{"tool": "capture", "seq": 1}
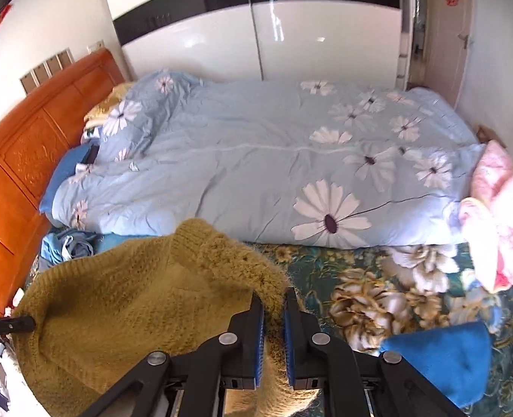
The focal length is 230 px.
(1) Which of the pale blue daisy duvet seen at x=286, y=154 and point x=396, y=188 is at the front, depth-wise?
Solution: Point x=396, y=188, by the look of it.
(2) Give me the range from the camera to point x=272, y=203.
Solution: Its depth is about 0.539 m.
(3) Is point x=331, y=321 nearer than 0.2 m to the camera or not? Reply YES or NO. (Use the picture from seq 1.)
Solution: NO.
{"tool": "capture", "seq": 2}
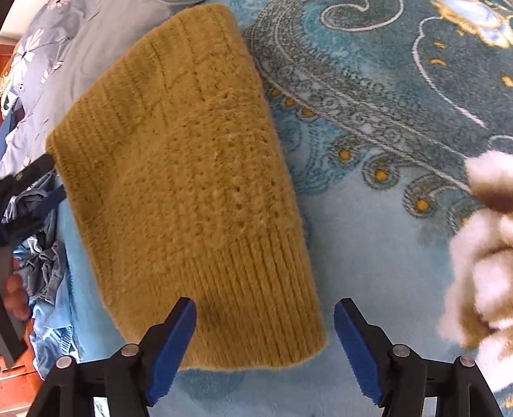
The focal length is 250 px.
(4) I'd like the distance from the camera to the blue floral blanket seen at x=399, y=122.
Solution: Roughly 0.120 m.
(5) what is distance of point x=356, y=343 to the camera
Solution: That's 0.078 m.
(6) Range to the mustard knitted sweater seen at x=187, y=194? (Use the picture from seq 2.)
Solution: 0.141 m.
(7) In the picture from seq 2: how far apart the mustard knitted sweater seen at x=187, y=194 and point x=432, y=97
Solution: It's about 0.161 m.
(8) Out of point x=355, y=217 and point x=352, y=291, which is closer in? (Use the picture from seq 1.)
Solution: Should be point x=352, y=291.
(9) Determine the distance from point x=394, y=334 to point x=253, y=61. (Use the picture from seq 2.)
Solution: Approximately 0.219 m.
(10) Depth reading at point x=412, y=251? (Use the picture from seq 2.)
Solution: I'd say 0.113 m.
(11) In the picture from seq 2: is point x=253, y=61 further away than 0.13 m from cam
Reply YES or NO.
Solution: YES.
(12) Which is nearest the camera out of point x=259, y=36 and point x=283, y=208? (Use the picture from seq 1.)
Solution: Point x=283, y=208, by the look of it.
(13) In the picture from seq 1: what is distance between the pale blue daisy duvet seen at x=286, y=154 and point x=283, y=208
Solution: Around 0.175 m, point to point.
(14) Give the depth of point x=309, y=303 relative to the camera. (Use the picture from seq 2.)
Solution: Somewhere near 0.115 m.
